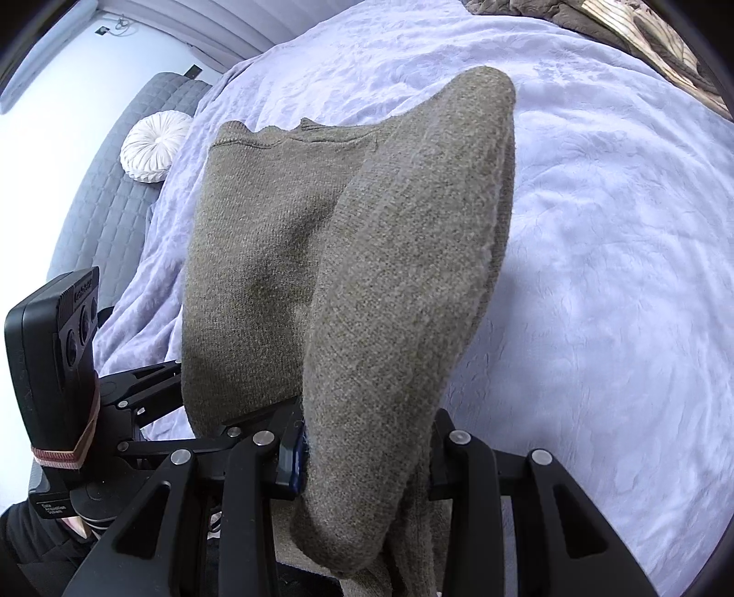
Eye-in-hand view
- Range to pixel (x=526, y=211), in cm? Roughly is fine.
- 22 cm
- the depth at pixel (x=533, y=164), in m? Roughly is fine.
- 0.22 m
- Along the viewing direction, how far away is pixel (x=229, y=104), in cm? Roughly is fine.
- 74 cm
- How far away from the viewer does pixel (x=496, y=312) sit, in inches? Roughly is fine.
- 9 in
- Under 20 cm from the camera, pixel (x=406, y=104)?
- Nope
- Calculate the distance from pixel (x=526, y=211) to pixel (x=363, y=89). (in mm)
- 407 mm
